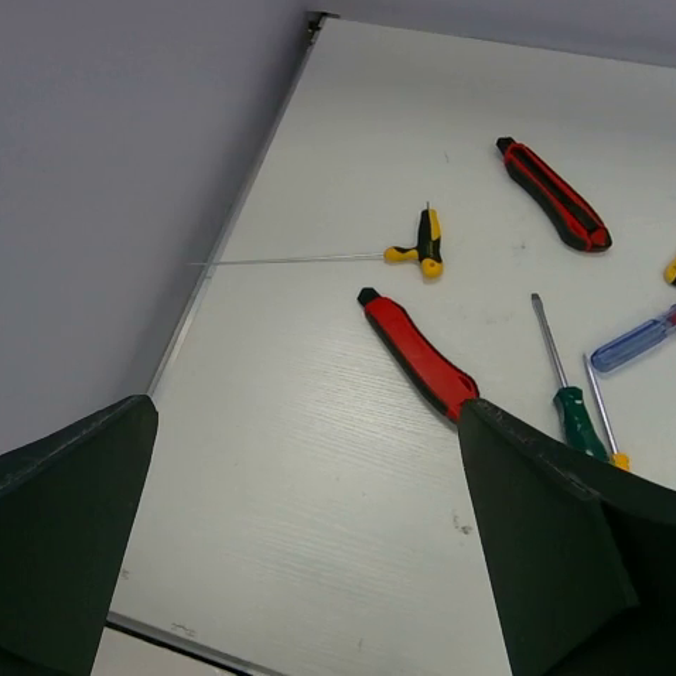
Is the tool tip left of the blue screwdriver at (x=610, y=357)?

yep

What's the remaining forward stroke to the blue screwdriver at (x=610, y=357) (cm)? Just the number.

21.2

